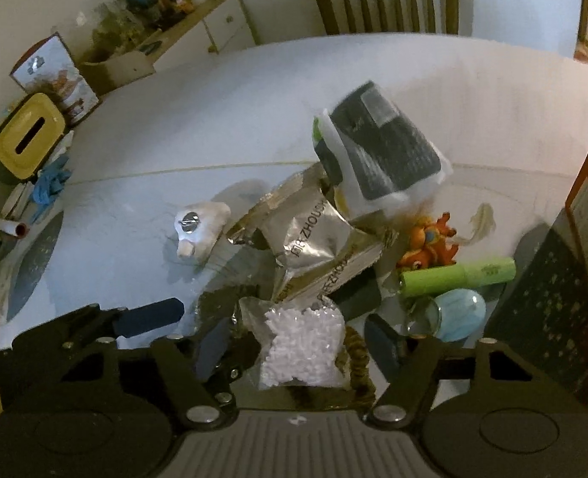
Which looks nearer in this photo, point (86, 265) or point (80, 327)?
point (80, 327)

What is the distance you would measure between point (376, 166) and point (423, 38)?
342mm

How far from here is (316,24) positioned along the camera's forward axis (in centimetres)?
98.2

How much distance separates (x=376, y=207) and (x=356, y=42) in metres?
0.35

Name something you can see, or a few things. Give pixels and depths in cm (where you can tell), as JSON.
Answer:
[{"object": "yellow-lidded container", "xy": [28, 135]}, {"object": "black-and-white pouch", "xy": [385, 148], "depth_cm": 20.8}, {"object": "orange toy", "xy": [427, 241], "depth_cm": 20.5}, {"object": "blue glass pebble", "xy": [461, 314]}, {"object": "green tube", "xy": [457, 280], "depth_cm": 18.1}]

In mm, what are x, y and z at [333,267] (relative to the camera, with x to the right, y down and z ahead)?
(26, 19, 206)

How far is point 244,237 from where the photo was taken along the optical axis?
22.3cm

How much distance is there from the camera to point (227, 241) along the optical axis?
26.9cm

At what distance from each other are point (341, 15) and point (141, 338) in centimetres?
104.8

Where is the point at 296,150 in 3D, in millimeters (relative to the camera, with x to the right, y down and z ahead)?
(2, -88, 309)

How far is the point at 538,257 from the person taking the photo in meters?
0.19

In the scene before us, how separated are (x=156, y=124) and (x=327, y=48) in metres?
0.28

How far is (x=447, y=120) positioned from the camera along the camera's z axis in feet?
0.92

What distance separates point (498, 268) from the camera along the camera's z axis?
0.18m

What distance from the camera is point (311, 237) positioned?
20.3cm

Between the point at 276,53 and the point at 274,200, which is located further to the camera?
the point at 276,53

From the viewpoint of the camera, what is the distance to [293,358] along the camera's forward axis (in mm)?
150

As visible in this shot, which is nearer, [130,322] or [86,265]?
[130,322]
